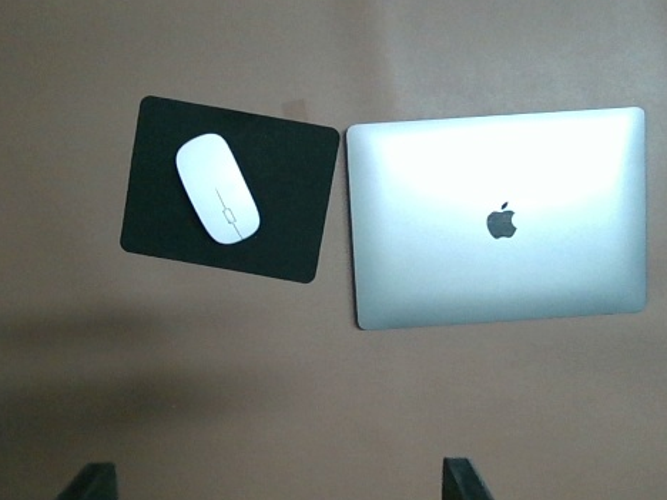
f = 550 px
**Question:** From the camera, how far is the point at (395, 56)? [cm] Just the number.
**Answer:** 56.1

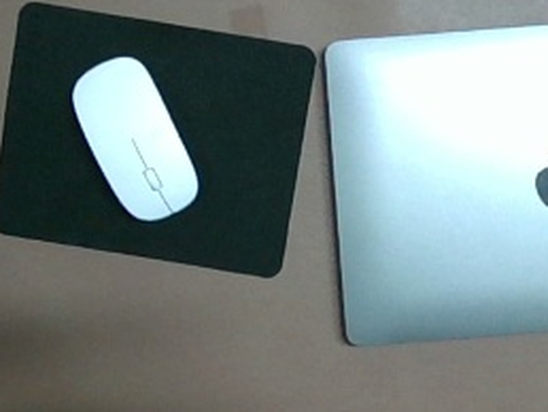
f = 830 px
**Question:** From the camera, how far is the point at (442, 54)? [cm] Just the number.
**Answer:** 55.9

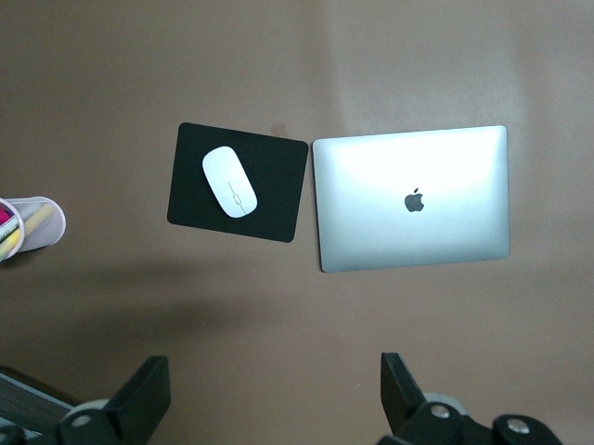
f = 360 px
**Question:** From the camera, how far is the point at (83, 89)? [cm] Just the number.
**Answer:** 55.7

